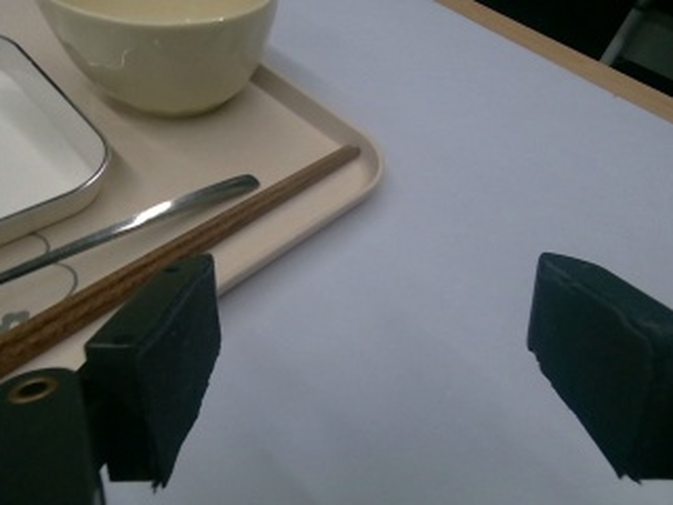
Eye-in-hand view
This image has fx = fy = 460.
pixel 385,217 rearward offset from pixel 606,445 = 16.3 centimeters
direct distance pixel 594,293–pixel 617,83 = 43.3 centimeters
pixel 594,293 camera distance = 7.9 centimeters
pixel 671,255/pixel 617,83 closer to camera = pixel 671,255
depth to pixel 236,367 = 17.5 centimeters
